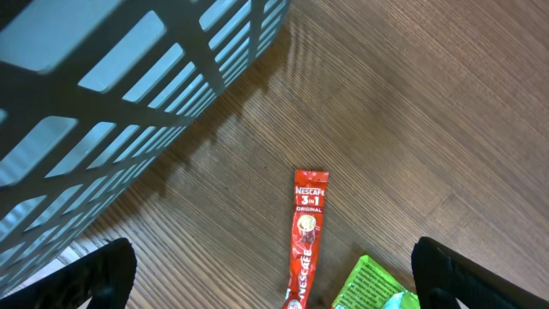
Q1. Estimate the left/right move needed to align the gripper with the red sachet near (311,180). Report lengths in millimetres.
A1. right 37mm

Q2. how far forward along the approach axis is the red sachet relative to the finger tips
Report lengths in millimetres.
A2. around 174mm

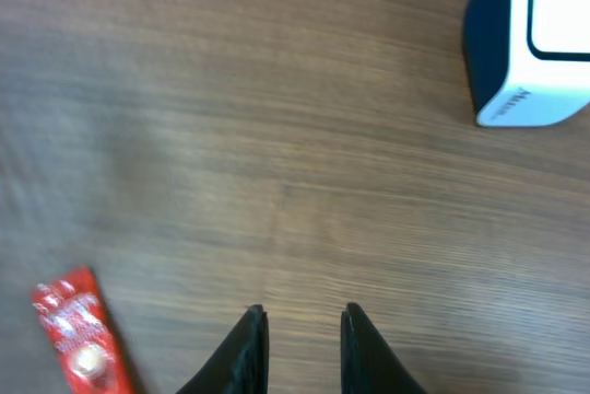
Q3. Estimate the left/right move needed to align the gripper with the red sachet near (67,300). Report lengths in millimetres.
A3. left 146mm

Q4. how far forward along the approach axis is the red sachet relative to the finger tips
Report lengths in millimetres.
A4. around 94mm

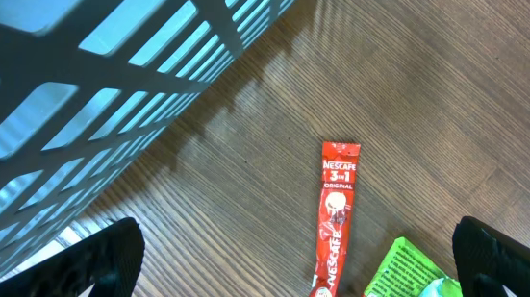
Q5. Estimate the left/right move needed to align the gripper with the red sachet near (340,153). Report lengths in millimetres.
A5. right 37mm

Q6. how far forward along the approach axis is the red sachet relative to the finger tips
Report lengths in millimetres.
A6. around 174mm

